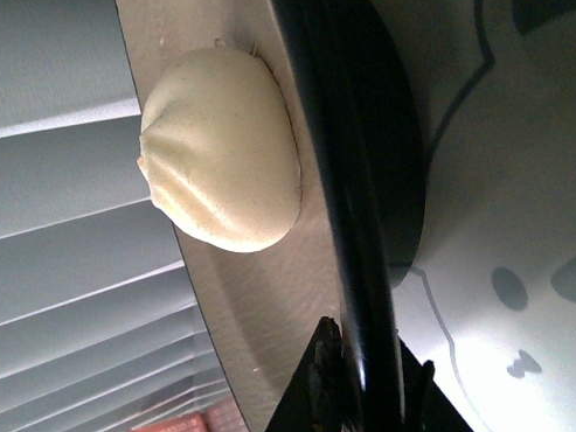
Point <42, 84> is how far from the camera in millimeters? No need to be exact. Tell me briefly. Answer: Approximately 291 millimeters.
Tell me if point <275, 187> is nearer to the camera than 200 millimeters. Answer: yes
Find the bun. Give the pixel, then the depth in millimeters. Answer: <224, 148>, 125 millimeters
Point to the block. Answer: I'd need a view that shows the block, and this one doesn't.
